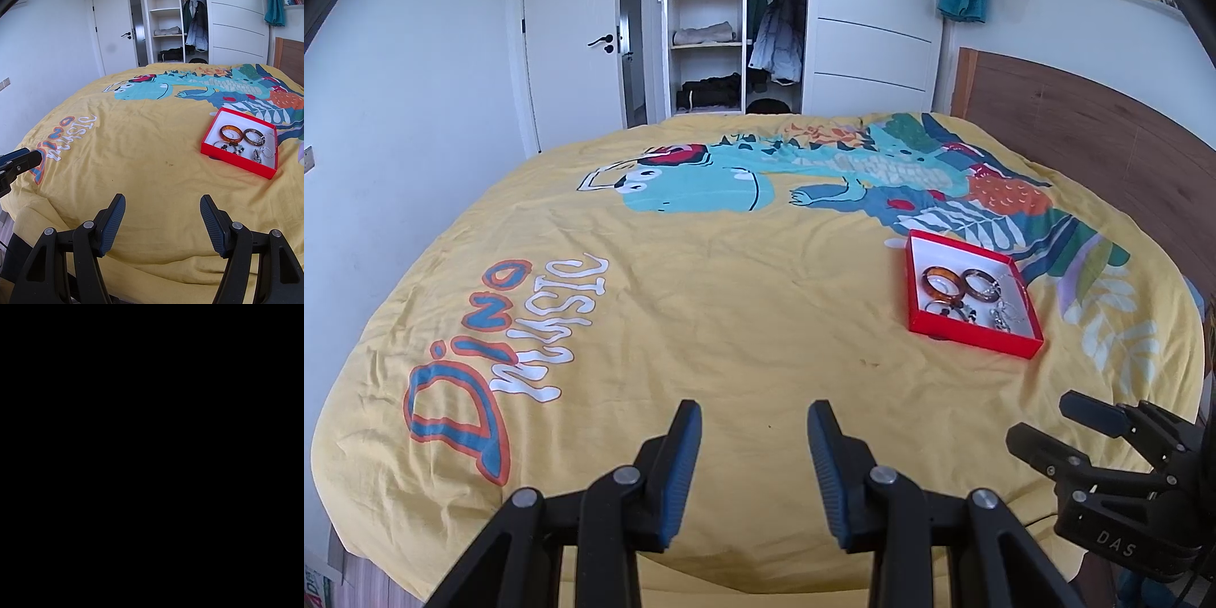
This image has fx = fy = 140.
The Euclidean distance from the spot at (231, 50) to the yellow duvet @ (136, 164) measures 167.6 cm.
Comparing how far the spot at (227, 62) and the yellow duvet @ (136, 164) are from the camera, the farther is the spot at (227, 62).
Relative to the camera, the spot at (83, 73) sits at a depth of 192.1 cm.
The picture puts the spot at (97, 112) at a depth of 60.6 cm.
